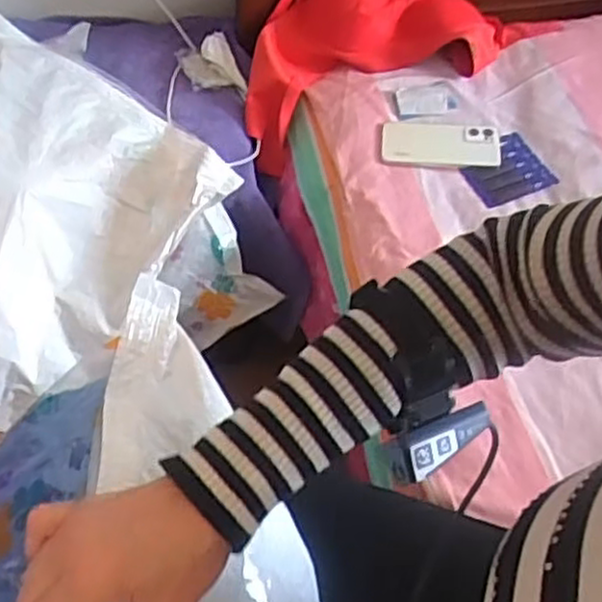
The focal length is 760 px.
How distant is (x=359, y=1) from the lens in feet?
3.45

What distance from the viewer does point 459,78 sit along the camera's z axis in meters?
1.08

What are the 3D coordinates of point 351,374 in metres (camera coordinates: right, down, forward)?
(0.029, 0.042, 0.437)

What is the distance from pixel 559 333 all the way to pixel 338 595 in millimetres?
358

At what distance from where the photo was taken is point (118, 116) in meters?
1.01

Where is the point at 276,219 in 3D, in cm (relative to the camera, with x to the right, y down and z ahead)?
(-3.4, -11.3, 104.7)

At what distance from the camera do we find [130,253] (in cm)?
98.4

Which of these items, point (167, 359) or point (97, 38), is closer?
point (167, 359)

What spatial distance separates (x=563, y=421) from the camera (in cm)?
79.9

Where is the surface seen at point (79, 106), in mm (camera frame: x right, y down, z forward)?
(-300, -263, 1005)

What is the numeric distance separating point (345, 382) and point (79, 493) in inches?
7.70

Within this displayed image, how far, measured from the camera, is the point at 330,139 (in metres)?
1.04

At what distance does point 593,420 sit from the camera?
796mm

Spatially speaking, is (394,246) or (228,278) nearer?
(394,246)

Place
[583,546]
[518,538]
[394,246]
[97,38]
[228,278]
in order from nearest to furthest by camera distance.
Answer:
[583,546]
[518,538]
[394,246]
[228,278]
[97,38]

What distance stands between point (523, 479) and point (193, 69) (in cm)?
73.5

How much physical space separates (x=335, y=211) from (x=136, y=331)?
47.4cm

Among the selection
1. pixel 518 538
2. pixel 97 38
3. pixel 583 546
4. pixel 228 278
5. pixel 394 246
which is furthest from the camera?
pixel 97 38

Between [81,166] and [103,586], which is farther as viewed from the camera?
[81,166]

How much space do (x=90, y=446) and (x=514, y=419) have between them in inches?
18.13

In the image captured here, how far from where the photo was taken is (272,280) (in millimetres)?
1074

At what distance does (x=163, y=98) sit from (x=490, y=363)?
2.520ft

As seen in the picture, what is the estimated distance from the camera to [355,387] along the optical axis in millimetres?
437
